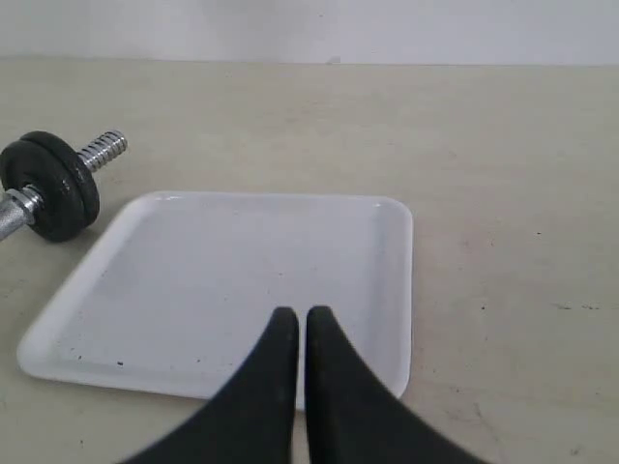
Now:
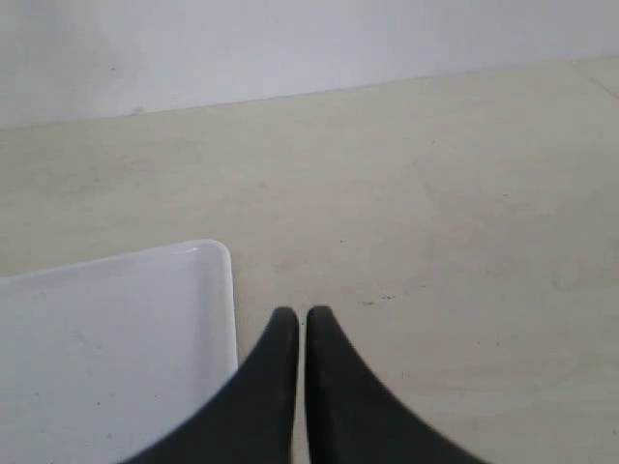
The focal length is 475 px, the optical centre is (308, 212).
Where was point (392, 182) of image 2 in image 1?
[609, 180]
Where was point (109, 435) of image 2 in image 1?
hidden
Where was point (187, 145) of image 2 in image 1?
[378, 102]
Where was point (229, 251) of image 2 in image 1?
[412, 216]
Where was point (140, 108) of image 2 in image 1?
[337, 59]
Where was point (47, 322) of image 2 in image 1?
[239, 241]
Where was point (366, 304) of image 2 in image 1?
[560, 307]
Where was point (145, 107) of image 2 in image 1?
[342, 58]
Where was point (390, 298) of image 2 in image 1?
[591, 308]
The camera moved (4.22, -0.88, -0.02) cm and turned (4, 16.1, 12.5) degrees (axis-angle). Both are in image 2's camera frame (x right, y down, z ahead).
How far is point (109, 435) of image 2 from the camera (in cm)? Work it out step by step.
Match in image 1: hidden, so can't triangulate
Estimated depth ≈ 28.6 cm
